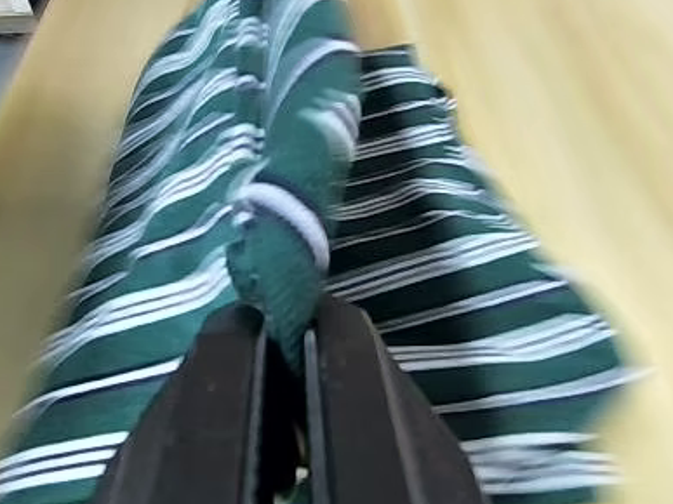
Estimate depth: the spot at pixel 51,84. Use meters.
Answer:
0.282 m
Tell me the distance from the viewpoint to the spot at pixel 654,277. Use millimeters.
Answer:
209 mm
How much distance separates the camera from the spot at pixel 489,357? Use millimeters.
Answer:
178 mm
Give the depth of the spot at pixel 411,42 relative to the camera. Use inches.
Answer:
12.3 in
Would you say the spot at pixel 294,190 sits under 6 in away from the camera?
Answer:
Yes
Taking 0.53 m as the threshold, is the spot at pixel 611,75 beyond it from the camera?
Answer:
No
